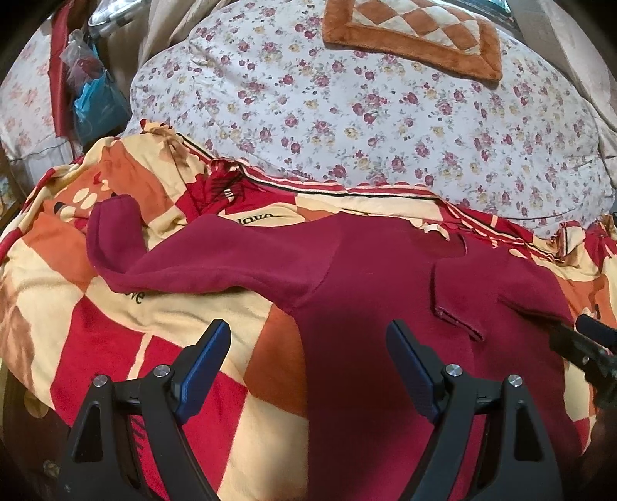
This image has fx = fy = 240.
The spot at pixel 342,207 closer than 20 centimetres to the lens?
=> no
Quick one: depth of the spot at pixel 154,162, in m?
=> 0.351 metres
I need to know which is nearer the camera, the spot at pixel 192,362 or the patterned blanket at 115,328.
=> the spot at pixel 192,362
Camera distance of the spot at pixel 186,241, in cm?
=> 23.6 centimetres
